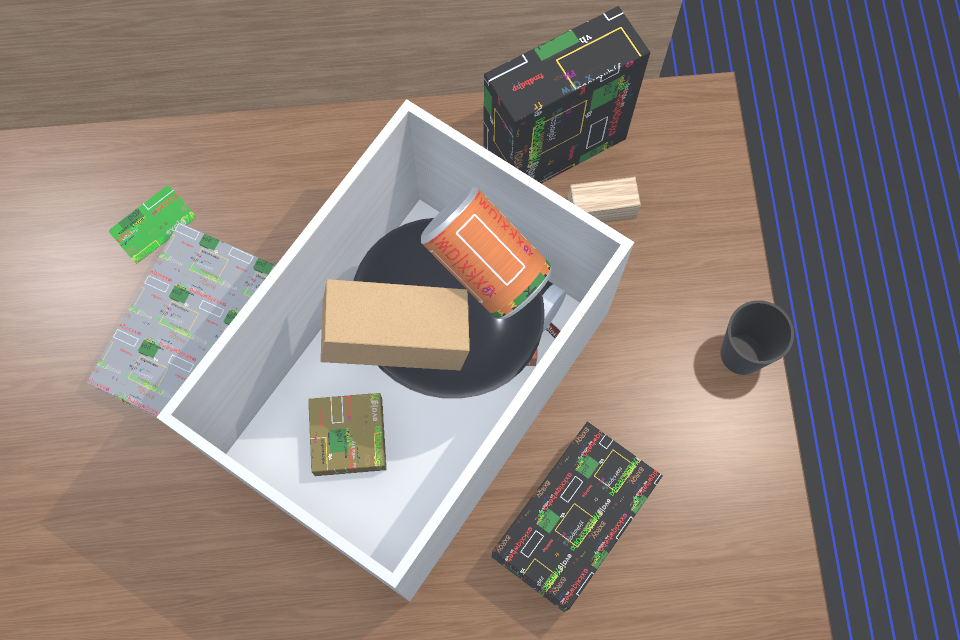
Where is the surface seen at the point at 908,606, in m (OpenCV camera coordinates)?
(0.773, 0.517, 2.042)

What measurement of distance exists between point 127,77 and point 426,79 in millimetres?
453

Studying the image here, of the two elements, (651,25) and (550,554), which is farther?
(651,25)

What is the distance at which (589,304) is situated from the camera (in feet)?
3.391

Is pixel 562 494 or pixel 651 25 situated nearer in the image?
pixel 562 494

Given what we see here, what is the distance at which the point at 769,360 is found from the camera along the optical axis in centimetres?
115.6

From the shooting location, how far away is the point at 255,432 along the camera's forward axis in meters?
1.219

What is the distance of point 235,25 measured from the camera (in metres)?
1.592

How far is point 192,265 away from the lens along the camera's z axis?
124.9 centimetres

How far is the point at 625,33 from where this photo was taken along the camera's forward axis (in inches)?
44.88

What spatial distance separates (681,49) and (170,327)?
148.6 cm

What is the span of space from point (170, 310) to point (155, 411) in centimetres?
11.2

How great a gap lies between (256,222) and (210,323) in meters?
0.136

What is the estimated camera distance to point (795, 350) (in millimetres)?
2181

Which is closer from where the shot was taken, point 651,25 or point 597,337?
point 597,337

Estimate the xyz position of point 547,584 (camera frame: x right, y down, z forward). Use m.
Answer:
(0.066, 0.259, 1.109)

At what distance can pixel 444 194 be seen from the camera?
123.2 centimetres
